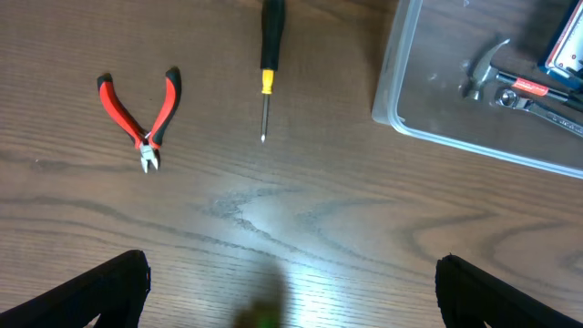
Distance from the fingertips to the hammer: 33 cm.
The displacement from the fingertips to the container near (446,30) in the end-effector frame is 16 cm right, 6 cm up and 27 cm forward.
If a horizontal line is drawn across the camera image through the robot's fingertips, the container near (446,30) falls above it.
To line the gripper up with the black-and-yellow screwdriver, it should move 2 cm left and 6 cm up.
